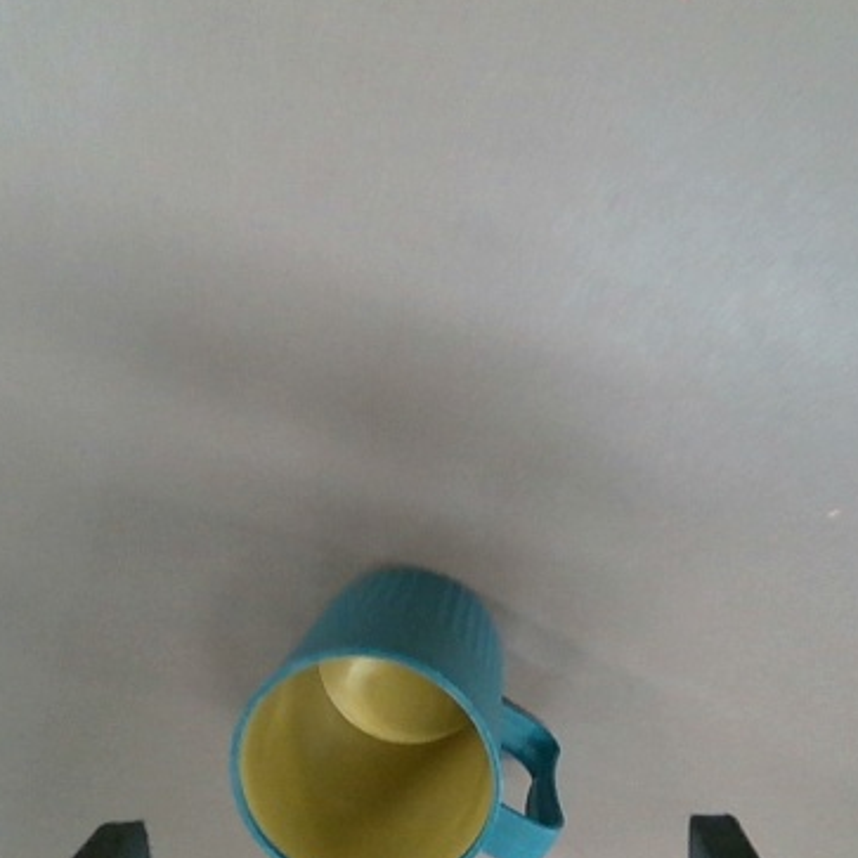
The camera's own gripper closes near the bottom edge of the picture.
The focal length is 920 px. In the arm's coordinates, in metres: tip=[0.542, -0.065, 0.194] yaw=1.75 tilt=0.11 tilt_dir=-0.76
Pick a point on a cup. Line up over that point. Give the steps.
Cup: at (393, 733)
Where the gripper would land: (492, 567)
Error right in the image ≈ -0.040 m
Error up in the image ≈ -0.069 m
Image right, in the arm's axes = (cos(yaw), sin(yaw)) = (cos(1.75), sin(1.75)) = (-0.178, 0.984)
Image up, in the arm's axes = (-sin(yaw), cos(yaw)) = (-0.984, -0.178)
Move = error right × image right + error up × image up = -0.040 × (-0.178, 0.984) + (-0.069) × (-0.984, -0.178) = (0.075, -0.027) m
Goal = tip + move = (0.542, -0.065) + (0.075, -0.027) = (0.617, -0.092) m
Distance to move = √(0.075² + (-0.027)²) = 0.080 m
Lined up before the move (within 0.02 m)? 0.080 ≥ 0.02, so no
